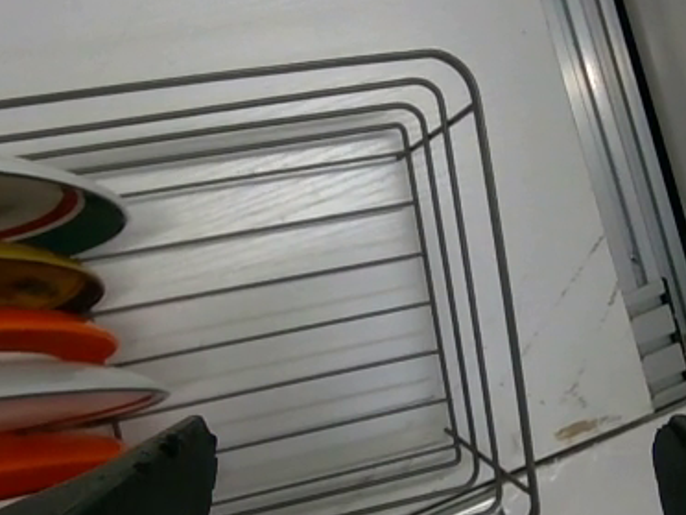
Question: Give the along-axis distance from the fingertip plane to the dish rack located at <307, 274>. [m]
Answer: About 0.226 m.

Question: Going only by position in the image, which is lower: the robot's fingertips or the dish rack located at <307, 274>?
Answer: The robot's fingertips.

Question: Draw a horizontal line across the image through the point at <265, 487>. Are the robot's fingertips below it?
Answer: No.

